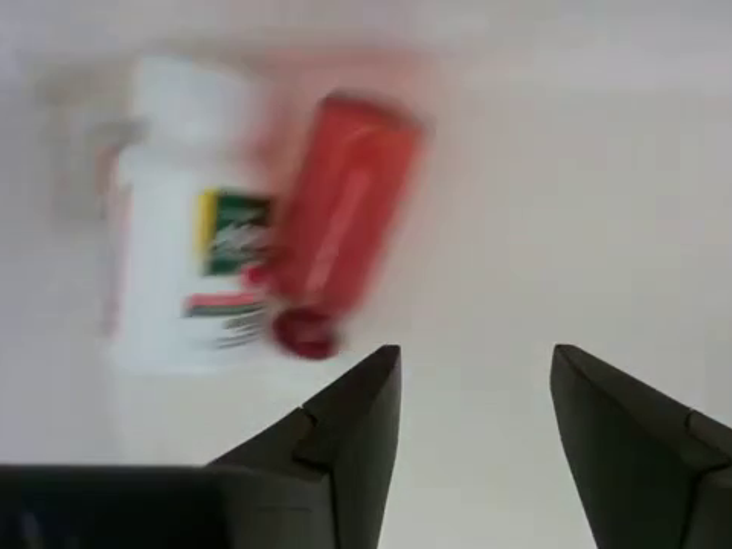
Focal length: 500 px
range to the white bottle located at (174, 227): 17.9 cm
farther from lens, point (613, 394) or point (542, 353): point (542, 353)
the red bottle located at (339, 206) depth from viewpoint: 18.0 cm
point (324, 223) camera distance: 18.3 cm
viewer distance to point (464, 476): 22.2 cm
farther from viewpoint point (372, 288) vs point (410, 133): point (372, 288)
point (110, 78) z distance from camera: 19.7 cm
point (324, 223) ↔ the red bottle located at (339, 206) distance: 0.9 cm
